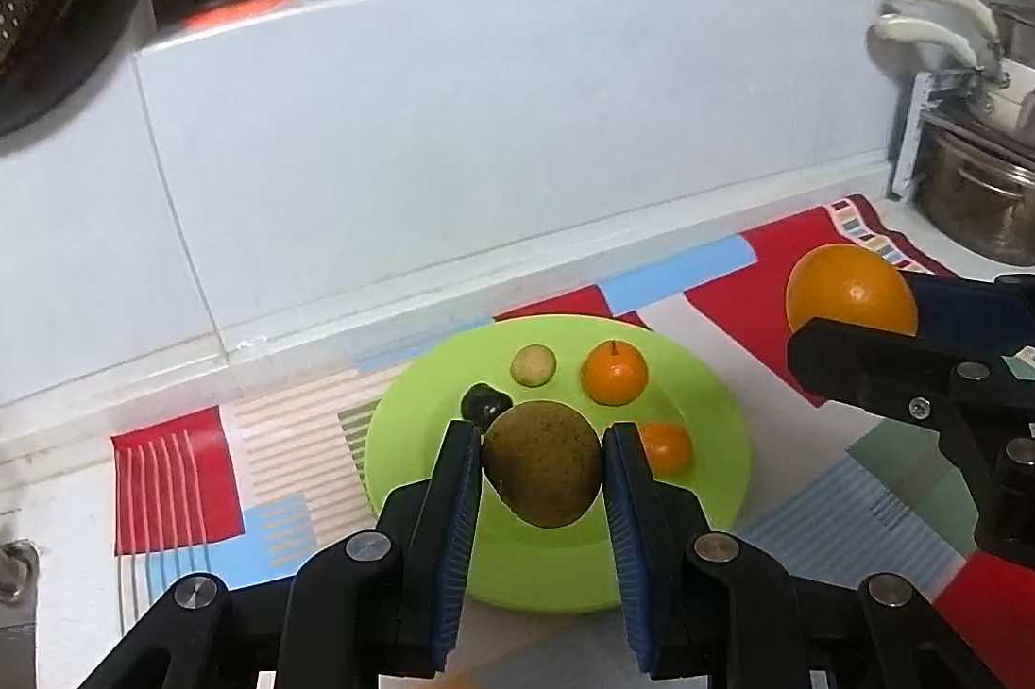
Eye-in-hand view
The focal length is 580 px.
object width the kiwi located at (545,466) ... 24 mm
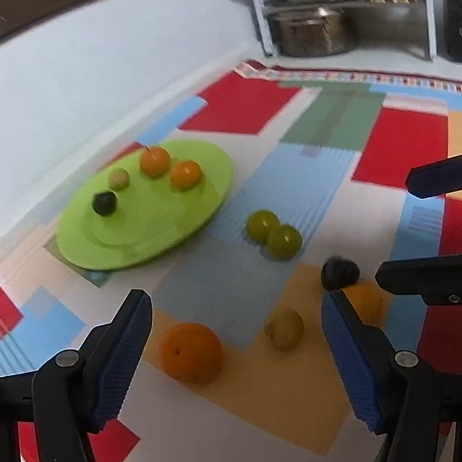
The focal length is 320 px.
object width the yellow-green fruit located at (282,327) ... 24 mm
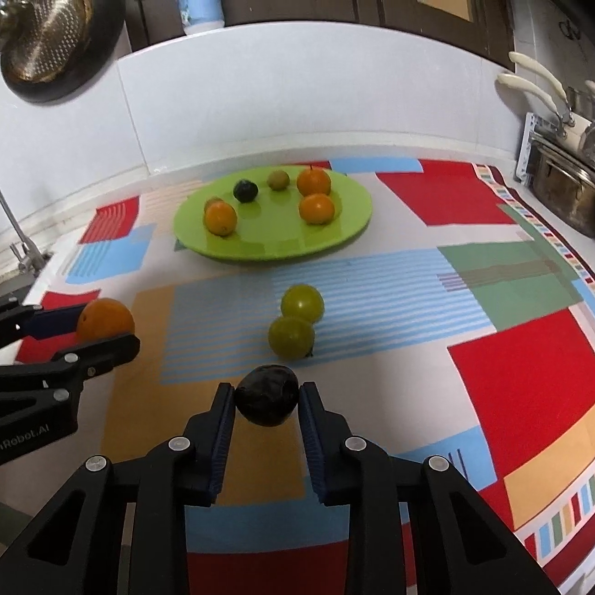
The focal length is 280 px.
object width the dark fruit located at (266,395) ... 27 mm
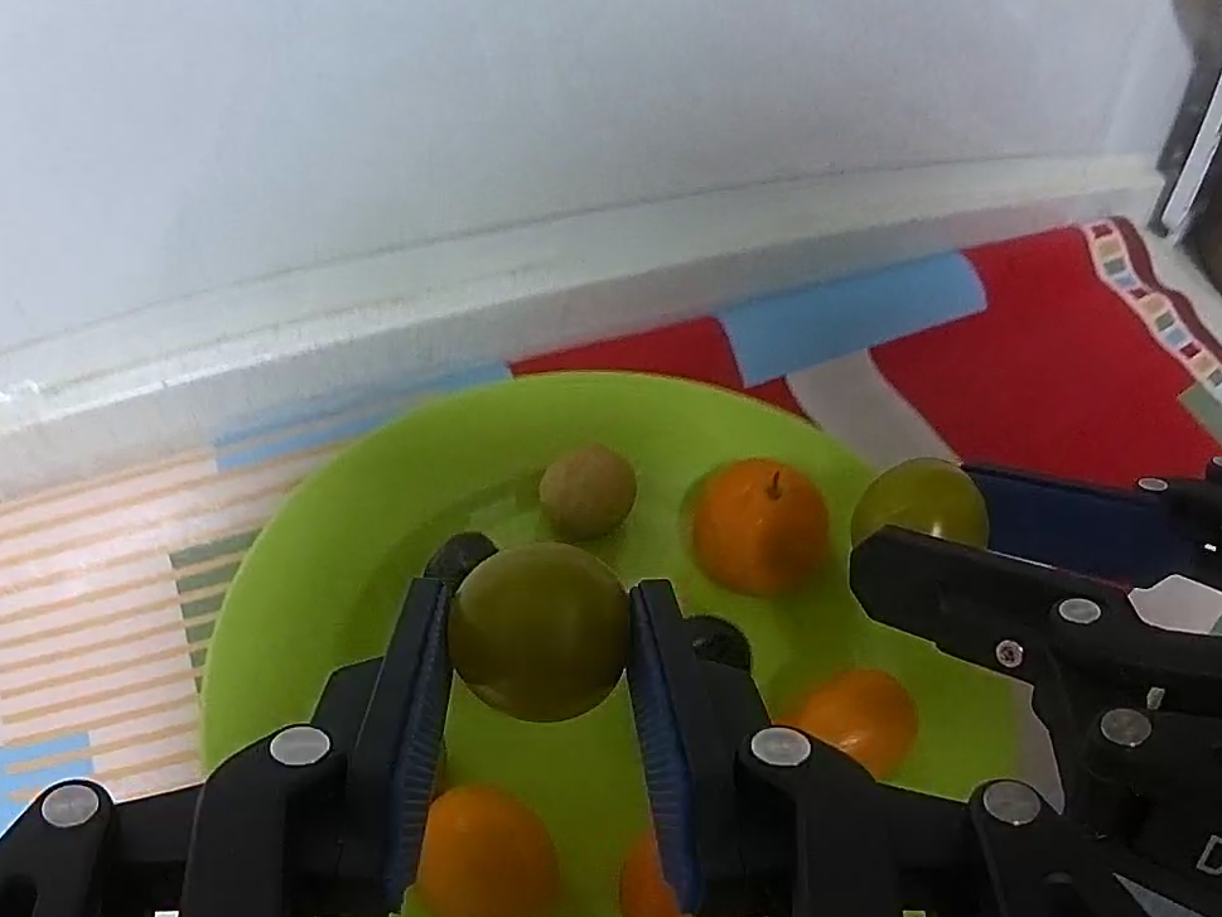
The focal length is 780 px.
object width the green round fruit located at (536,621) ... 26 mm
